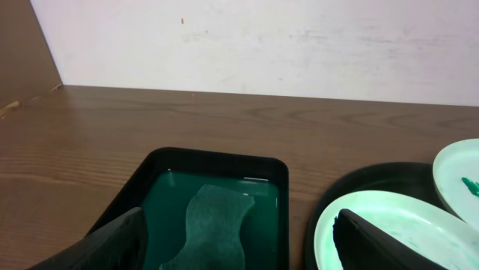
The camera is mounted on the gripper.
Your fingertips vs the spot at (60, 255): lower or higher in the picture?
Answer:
higher
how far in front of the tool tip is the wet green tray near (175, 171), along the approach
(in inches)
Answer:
around 8.9 inches
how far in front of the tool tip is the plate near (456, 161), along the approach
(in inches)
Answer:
around 8.3 inches
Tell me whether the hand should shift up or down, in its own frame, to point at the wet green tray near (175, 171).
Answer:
down
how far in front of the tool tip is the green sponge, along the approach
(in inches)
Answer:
around 5.4 inches
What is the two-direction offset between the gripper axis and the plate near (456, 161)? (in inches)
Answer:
right by 11.7 inches, down by 4.2 inches
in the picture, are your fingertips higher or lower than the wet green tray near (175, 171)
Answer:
lower
